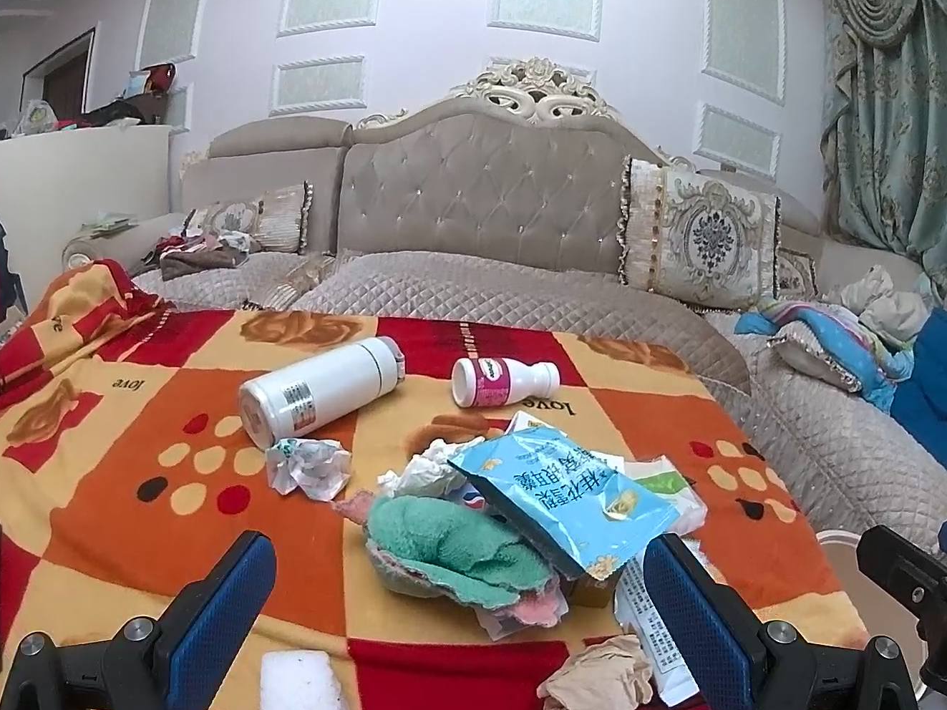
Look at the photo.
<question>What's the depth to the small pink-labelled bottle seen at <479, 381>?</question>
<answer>42.7 centimetres from the camera.</answer>
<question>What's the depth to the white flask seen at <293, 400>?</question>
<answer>34.9 centimetres from the camera.</answer>
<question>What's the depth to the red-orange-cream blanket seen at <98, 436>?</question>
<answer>34.7 centimetres from the camera.</answer>
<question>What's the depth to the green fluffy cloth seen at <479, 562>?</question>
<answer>23.6 centimetres from the camera.</answer>
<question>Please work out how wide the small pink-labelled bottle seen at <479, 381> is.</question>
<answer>Around 4.6 centimetres, I'd say.</answer>
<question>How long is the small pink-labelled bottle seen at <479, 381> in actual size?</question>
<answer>close to 11.7 centimetres</answer>
